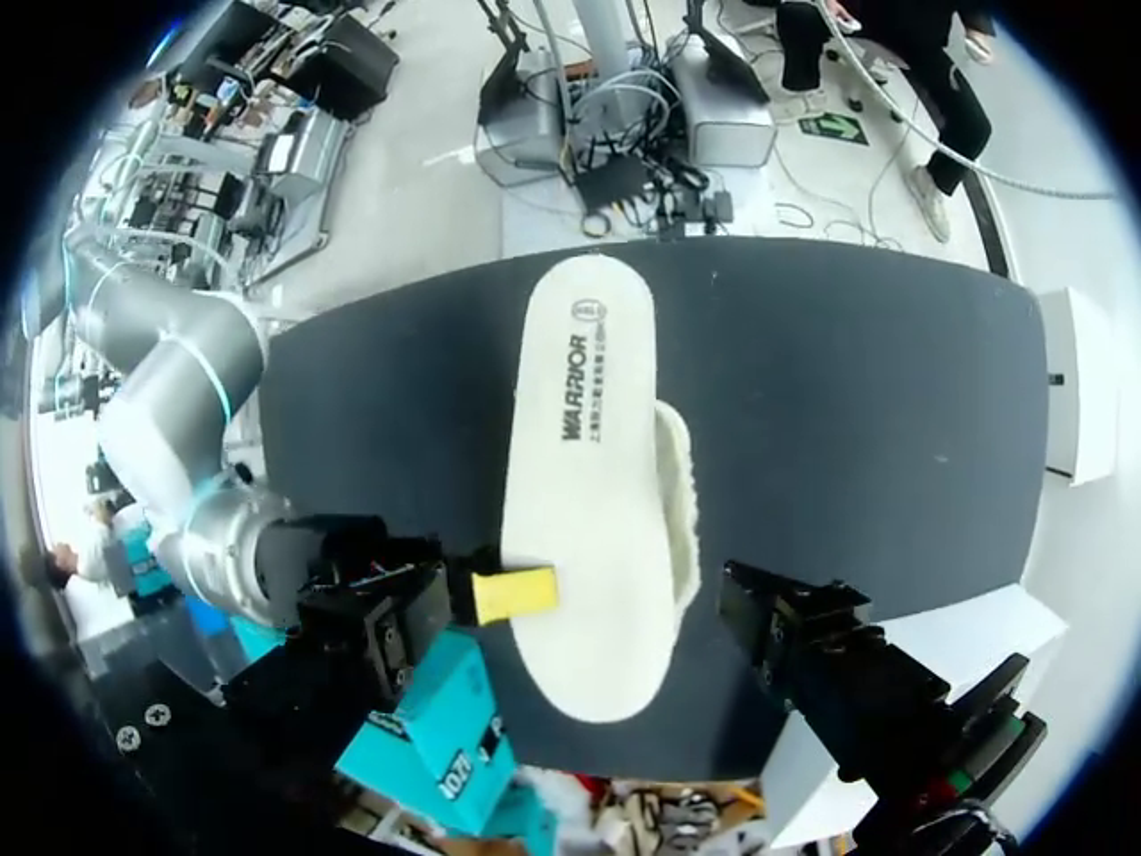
width of the insole near x=583, y=498? Measure in mm. A rough figure will do. -> 72
distance from camera to the insole near x=583, y=498? Measure in mm. A rough figure will do. -> 175
